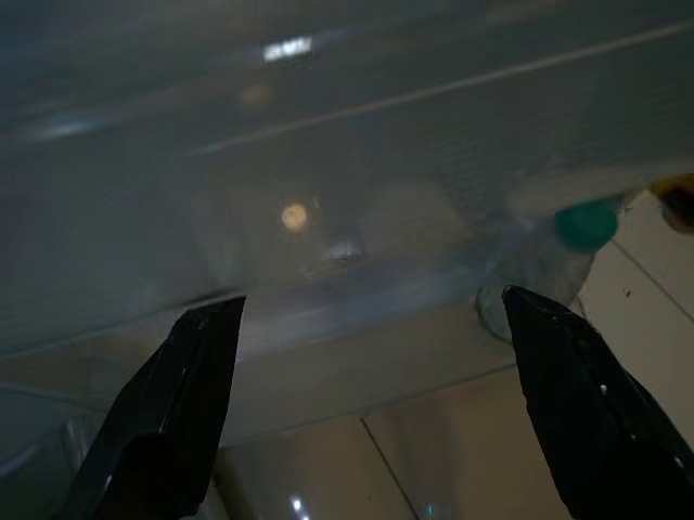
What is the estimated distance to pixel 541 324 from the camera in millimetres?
92

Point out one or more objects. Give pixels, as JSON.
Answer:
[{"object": "green-capped bottle", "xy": [553, 265]}]

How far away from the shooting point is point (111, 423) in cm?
6.8

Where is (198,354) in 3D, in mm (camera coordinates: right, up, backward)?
(-27, -17, -79)

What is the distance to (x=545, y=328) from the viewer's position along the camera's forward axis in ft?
0.296

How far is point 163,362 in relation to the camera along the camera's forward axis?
0.077m

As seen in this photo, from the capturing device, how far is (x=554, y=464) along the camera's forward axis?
8.2 cm

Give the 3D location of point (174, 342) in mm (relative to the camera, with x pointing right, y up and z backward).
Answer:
(-33, -16, -82)

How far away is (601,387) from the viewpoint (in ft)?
0.234

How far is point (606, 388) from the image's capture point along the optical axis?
0.233ft

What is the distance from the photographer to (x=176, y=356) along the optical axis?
7.8cm
